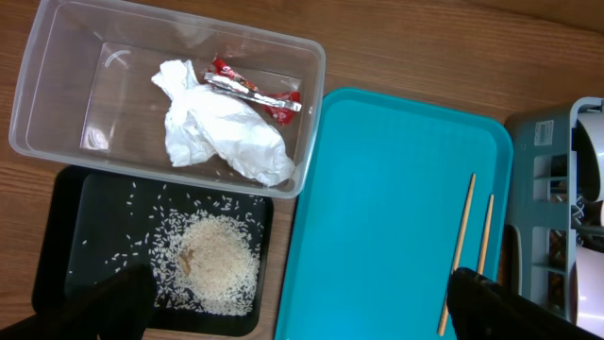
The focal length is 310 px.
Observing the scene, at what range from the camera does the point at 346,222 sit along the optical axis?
0.442 metres

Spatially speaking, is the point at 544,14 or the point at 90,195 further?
the point at 544,14

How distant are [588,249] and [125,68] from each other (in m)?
0.653

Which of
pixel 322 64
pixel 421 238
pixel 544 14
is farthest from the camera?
pixel 544 14

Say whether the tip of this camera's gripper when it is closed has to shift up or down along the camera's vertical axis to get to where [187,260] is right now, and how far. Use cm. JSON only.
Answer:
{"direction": "down", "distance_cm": 8.7}

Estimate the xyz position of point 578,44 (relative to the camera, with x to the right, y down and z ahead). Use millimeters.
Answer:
(452, -208, 500)

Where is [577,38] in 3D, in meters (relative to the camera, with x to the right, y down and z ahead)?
(0.450, -0.219, 0.500)

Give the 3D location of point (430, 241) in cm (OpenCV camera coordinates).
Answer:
(18.7, 10.4, 45.2)

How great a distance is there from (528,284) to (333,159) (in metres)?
0.315

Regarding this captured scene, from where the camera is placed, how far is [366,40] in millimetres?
465

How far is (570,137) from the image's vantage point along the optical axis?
0.372 meters

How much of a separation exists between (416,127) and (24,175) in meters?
0.547

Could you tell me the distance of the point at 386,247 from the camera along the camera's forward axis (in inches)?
17.51

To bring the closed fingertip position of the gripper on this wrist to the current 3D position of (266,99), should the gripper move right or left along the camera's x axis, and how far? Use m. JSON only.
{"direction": "left", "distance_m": 0.050}

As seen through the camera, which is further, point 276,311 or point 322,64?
point 276,311

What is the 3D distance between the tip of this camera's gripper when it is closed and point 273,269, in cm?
34.9

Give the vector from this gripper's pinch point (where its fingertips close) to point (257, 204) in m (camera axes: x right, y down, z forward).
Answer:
(-0.065, 0.013, 0.335)

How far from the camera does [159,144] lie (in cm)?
42.2

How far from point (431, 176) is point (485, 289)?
408 millimetres

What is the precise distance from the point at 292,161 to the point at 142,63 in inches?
9.98

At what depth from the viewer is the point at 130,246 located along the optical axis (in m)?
0.409

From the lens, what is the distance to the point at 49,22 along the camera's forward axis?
33.5 centimetres

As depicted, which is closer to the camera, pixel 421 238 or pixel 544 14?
pixel 421 238

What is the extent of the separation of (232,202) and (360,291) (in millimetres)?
222

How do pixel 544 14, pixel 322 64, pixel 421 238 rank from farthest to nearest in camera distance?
pixel 544 14, pixel 421 238, pixel 322 64

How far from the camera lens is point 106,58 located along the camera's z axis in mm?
421

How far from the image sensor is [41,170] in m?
0.403
